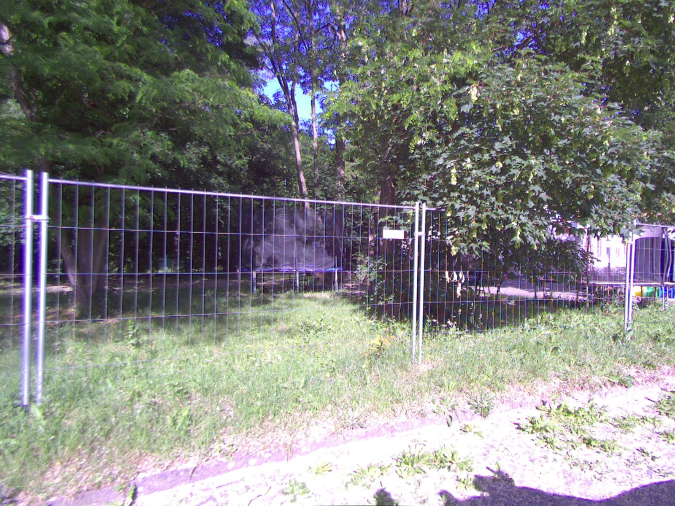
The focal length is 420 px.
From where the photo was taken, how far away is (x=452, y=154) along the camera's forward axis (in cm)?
525

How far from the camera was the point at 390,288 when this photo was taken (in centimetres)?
775

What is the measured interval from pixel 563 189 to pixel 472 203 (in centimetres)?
115

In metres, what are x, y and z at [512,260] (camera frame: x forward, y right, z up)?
(7.78, 3.38, -0.13)

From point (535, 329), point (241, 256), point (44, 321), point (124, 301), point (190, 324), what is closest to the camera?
point (535, 329)

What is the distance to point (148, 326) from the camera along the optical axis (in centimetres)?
735

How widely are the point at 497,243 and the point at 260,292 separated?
7653 mm

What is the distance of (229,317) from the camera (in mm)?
8167

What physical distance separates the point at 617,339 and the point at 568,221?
2239 millimetres

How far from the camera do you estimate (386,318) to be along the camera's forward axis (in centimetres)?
749

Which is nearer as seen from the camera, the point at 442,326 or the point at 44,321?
the point at 442,326

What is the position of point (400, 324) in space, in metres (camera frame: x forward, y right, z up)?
(7.13, 1.09, -1.20)

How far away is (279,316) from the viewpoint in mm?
8151

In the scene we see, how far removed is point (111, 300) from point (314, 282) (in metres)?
7.76

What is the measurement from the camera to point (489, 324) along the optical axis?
22.9 feet

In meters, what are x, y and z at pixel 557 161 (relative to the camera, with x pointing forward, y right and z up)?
(4.24, 2.32, 0.93)

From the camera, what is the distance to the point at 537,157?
4.53 m

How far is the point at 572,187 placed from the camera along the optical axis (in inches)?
167

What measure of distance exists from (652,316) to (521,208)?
605 cm

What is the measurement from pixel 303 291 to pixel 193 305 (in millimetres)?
4451

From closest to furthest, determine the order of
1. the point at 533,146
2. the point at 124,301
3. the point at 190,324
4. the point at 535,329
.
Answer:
1. the point at 533,146
2. the point at 535,329
3. the point at 190,324
4. the point at 124,301

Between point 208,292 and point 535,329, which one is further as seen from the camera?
point 208,292

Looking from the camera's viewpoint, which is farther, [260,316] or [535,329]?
[260,316]
